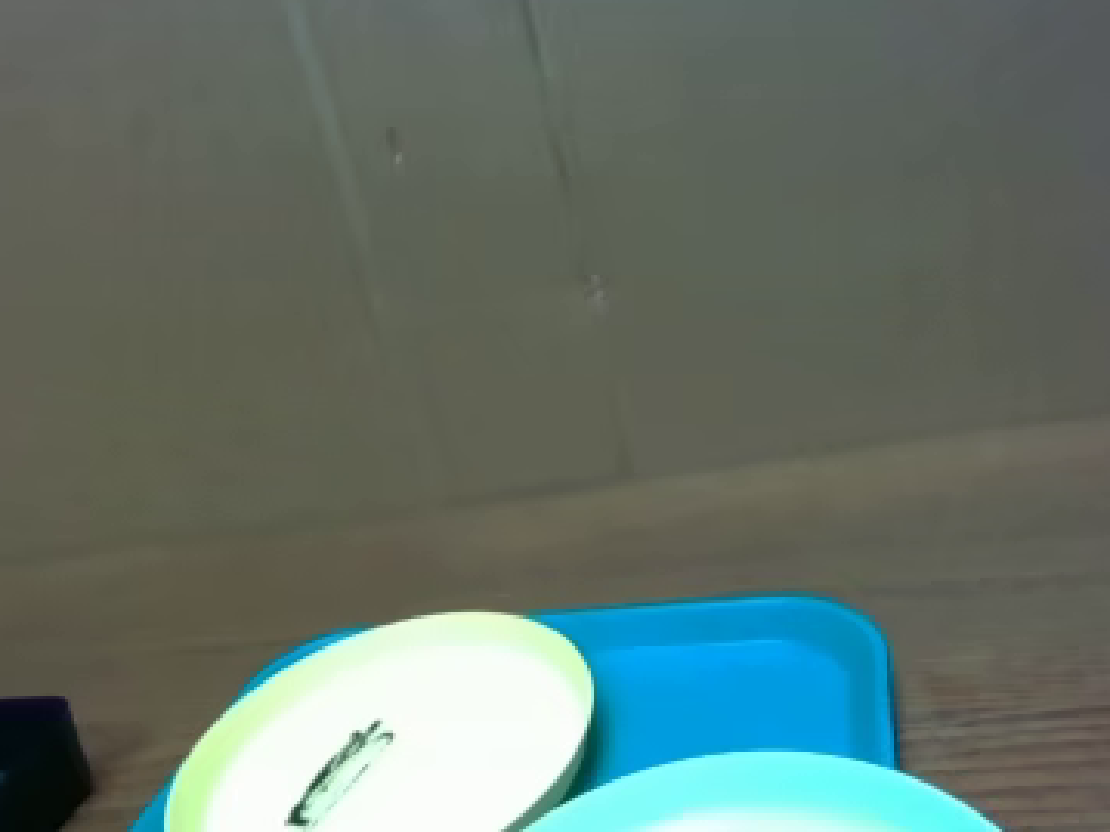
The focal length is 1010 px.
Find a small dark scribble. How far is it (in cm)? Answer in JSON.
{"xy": [344, 768], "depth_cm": 43.4}
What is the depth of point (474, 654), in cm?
47.2
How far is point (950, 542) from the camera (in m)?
0.47
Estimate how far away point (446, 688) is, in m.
0.47
